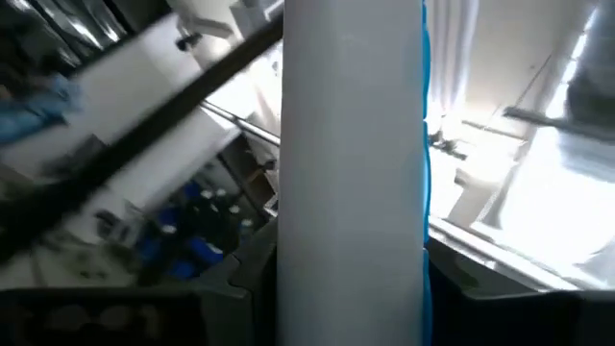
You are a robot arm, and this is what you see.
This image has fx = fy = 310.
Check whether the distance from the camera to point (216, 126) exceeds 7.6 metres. nope
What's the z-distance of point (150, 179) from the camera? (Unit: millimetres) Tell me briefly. Relative to the camera, point (150, 179) sits at a depth of 4252 millimetres.
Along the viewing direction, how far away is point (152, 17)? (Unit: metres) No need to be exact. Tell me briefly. From where the picture was taken, point (152, 17) is about 4.42 metres away.
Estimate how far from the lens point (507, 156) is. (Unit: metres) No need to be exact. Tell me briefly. The z-distance from the camera to point (507, 156) is 2.86 metres.
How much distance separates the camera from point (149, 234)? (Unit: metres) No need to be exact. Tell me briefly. Along the camera's viewing axis, point (149, 234) is 4.25 metres out.
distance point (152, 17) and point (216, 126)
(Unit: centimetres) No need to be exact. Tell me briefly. Point (152, 17) and point (216, 126) are 176 centimetres apart.
